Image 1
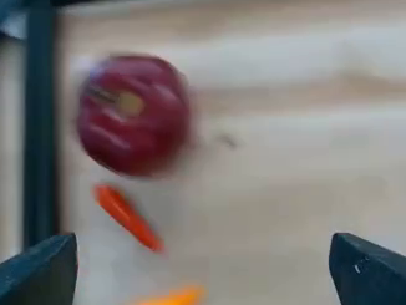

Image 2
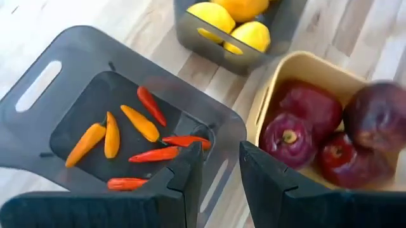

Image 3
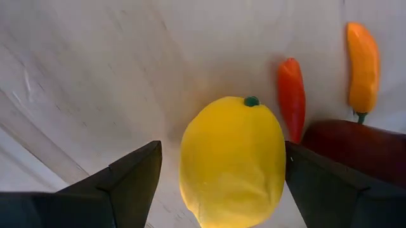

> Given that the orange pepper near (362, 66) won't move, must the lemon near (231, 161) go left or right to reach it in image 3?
right
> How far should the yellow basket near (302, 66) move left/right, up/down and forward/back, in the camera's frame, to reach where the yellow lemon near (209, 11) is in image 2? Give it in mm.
110 to the left, 67 up, 3 forward
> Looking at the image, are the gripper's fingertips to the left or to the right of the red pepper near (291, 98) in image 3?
left
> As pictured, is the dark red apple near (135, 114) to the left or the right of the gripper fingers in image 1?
left
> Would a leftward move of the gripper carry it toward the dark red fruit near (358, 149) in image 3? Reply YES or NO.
NO
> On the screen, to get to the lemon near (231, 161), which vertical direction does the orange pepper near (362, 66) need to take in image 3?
down
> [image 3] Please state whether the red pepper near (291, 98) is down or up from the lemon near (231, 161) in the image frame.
up
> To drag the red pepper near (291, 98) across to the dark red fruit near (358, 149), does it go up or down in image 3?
down
